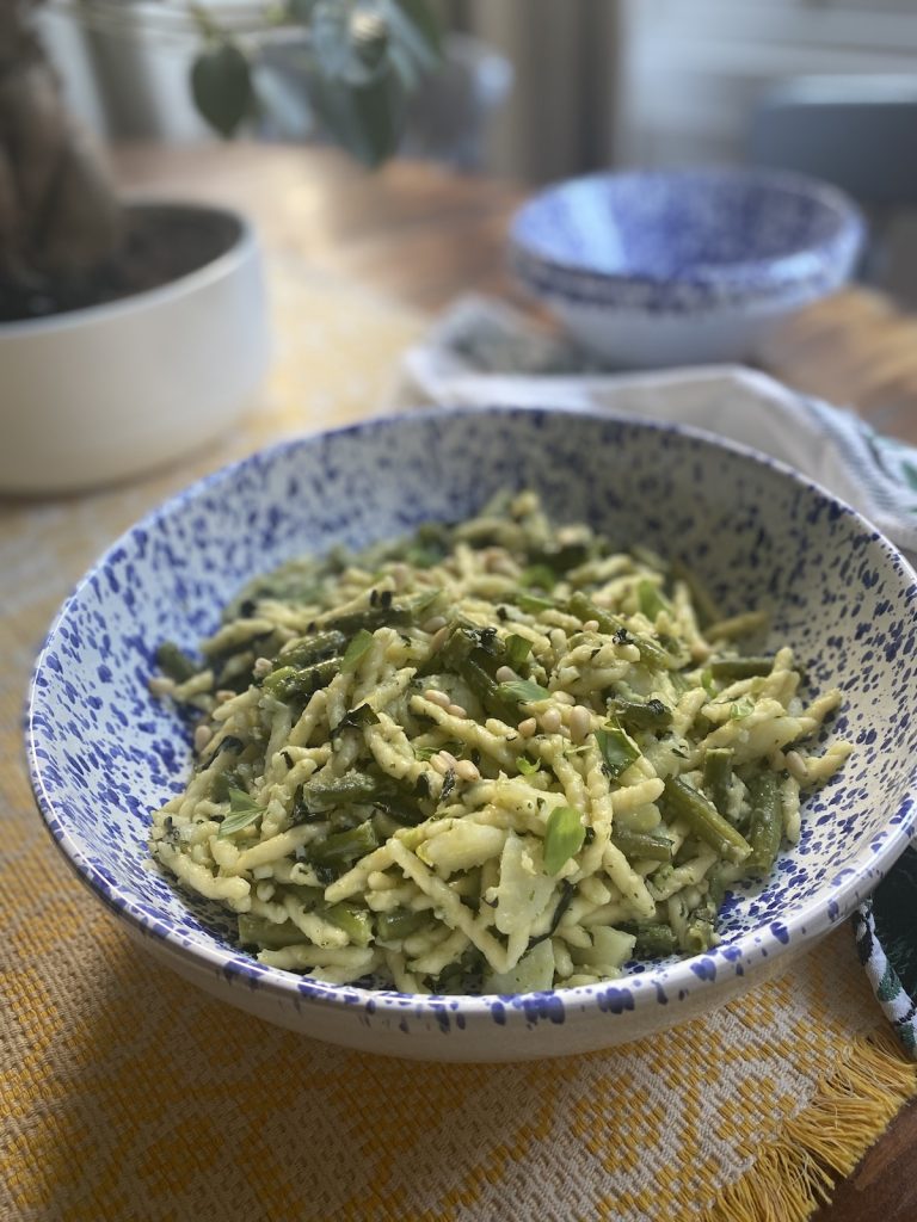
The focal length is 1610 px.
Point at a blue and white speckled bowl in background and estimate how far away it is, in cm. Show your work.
Pixel: (682, 259)
Edges: (514, 269), (861, 242)
Apparent size = √((861 - 514)² + (269 - 242)²) = 348 px
True size ≈ 18.3 cm
Distance = focal length × true size / apparent size = 1610 × 18.3 / 348 = 84.7 cm
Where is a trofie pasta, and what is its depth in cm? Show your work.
Pixel: (482, 760)
Edges: (155, 814), (845, 746)
Apparent size = √((845 - 155)² + (814 - 746)²) = 693 px
True size ≈ 23.1 cm
Distance = focal length × true size / apparent size = 1610 × 23.1 / 693 = 53.7 cm
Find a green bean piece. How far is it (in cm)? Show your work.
Pixel: (364, 796)
Edges: (301, 790), (417, 802)
Apparent size = √((417 - 301)² + (802 - 790)²) = 117 px
True size ≈ 3.8 cm
Distance = focal length × true size / apparent size = 1610 × 3.8 / 117 = 52.3 cm
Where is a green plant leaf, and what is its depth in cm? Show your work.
Pixel: (361, 115)
Edges: (311, 79), (398, 142)
Apparent size = √((398 - 311)² + (142 - 79)²) = 107 px
True size ≈ 4.7 cm
Distance = focal length × true size / apparent size = 1610 × 4.7 / 107 = 70.7 cm
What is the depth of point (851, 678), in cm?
56.4
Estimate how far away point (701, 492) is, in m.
0.64
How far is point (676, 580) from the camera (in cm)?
63.7
